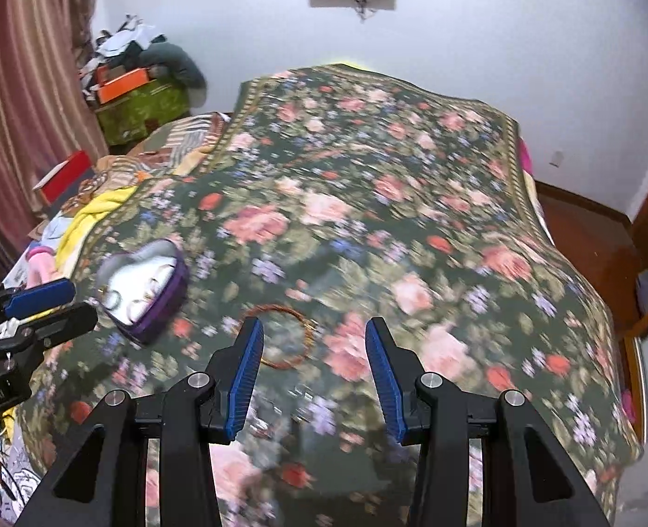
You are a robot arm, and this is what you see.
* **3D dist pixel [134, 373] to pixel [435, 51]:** 155 cm
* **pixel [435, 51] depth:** 103 cm
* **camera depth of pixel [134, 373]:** 20 cm
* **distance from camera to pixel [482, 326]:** 19 cm
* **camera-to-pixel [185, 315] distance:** 25 cm
